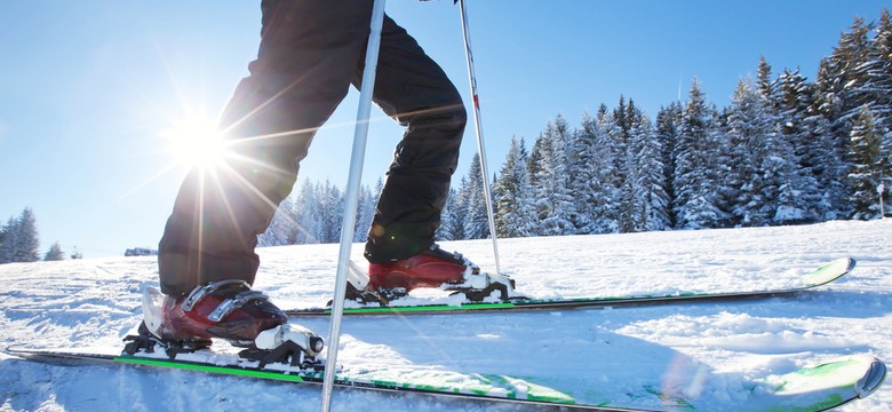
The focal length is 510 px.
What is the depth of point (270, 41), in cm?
92.7
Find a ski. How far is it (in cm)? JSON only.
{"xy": [596, 303], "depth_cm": 111.3}
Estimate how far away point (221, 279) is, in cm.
89.1
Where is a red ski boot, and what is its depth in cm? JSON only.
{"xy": [438, 276], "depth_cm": 125.1}
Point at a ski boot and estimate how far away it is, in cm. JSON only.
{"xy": [223, 322], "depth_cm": 83.9}
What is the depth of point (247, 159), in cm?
90.8
